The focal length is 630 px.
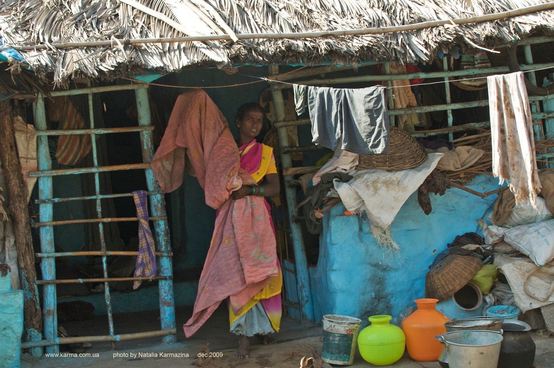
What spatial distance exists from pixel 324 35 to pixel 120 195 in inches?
79.0

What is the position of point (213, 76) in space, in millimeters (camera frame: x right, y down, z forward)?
(-672, -1139, 6625)

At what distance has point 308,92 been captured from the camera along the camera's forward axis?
14.6ft

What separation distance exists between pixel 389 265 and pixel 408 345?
2.70ft

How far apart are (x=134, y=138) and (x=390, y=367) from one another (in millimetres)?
3885

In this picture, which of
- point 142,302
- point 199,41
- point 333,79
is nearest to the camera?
point 199,41

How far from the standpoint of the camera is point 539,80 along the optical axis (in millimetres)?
5977

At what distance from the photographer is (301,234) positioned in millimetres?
5605

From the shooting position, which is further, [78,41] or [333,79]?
[333,79]

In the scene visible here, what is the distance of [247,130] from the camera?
5.19m

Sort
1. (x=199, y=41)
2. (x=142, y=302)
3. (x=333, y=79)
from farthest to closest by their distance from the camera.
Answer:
1. (x=142, y=302)
2. (x=333, y=79)
3. (x=199, y=41)

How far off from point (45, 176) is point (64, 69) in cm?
103

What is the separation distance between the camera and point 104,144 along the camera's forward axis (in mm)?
6531

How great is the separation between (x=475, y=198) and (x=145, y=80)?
2981 millimetres

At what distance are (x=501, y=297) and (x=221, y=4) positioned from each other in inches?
128

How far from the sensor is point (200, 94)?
198 inches

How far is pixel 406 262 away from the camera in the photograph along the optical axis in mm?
5270

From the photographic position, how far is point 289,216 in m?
5.61

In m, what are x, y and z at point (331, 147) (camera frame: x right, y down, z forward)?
(0.40, -0.26, 4.53)

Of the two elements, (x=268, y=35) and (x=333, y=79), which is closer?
(x=268, y=35)

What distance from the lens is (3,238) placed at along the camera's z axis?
4.74 meters

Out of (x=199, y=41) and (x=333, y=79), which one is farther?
(x=333, y=79)

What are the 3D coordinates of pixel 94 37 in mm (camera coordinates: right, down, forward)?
(-1305, -1045, 4469)
